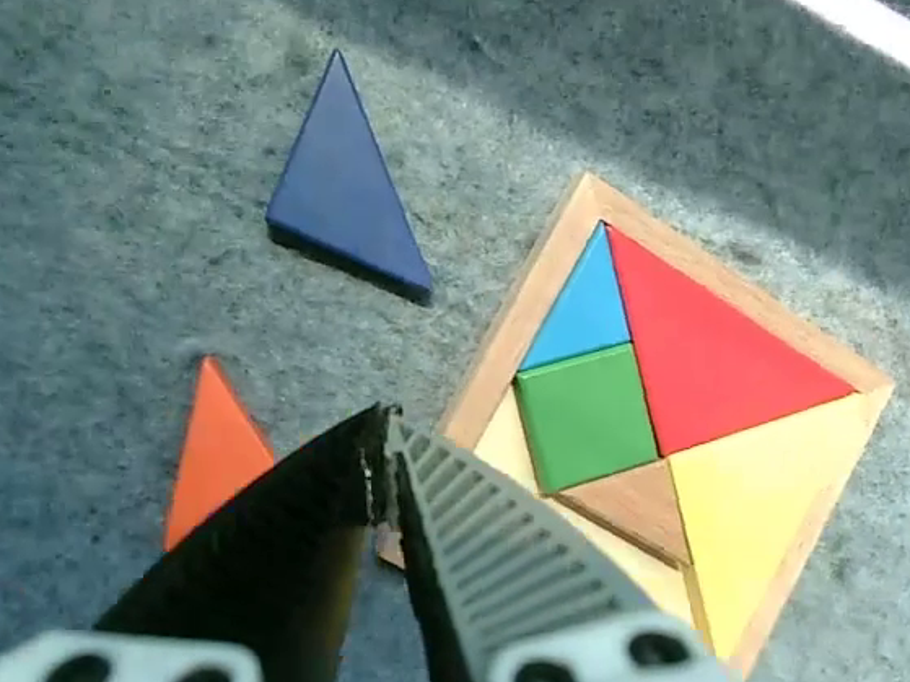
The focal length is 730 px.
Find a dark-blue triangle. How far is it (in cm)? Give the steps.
Pixel: (334, 207)
Opposite edges: (268, 221), (389, 172)
Apparent span = sqrt((389 - 268)^2 + (221 - 172)^2) = 131 px
Physical span ≈ 3.3 cm
Depth = focal length * physical span / apparent span = 730 * 3.3 / 131 = 18.4 cm
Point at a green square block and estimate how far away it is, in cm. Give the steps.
Pixel: (583, 407)
Opposite edges: (569, 359), (602, 476)
Apparent span = sqrt((602 - 569)^2 + (476 - 359)^2) = 122 px
Physical span ≈ 3.5 cm
Depth = focal length * physical span / apparent span = 730 * 3.5 / 122 = 20.9 cm
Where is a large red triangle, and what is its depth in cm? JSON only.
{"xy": [720, 378], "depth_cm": 21.4}
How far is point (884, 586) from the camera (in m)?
0.242
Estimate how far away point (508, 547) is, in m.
0.093
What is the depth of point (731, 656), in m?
0.221
